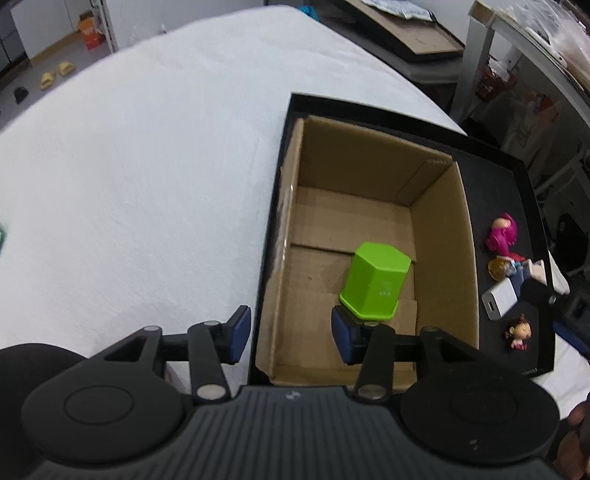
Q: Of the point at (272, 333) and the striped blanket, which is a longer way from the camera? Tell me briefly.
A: This photo doesn't show any striped blanket.
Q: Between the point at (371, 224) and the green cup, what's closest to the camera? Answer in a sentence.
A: Between the point at (371, 224) and the green cup, the one that comes first in depth is the green cup.
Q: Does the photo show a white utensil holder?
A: no
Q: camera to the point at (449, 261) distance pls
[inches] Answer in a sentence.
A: From the viewpoint of this photo, the point at (449, 261) is 8.1 inches away.
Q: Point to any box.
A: (439, 236)
